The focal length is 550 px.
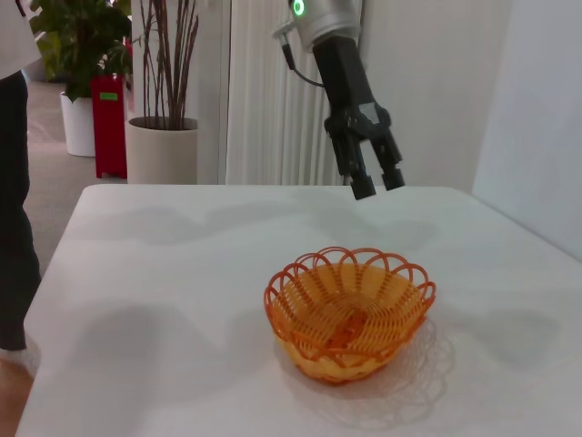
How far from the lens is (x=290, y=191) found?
874 millimetres

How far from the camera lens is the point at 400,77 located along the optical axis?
4.357ft

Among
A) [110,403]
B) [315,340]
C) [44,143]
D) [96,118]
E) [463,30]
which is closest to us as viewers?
[110,403]

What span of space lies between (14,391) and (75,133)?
2.186m

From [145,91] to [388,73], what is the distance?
5.405 feet

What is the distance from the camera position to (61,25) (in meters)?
2.892

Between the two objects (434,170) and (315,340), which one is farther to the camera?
(434,170)

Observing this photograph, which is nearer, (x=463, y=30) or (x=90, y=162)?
(x=463, y=30)

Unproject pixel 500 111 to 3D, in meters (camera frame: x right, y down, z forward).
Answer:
(0.312, -0.166, 0.851)

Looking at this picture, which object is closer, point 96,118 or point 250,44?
point 250,44

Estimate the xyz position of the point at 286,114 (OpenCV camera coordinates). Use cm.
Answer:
(-3.1, -32.8, 171.1)

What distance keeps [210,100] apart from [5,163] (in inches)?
40.39

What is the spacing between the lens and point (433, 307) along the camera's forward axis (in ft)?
1.761

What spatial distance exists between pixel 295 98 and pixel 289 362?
135.0cm

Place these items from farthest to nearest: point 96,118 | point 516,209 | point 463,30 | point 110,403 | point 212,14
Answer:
point 96,118, point 212,14, point 463,30, point 516,209, point 110,403

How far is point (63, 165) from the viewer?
3.279m

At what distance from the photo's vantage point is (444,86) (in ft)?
3.592

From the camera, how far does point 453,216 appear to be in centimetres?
81.2

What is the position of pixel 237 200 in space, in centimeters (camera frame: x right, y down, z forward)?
(-8.8, -2.8, 81.5)

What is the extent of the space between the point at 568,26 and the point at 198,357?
0.612 meters

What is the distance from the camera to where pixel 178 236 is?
667mm

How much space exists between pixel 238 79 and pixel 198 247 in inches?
45.04

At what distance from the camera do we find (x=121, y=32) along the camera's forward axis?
2.846m
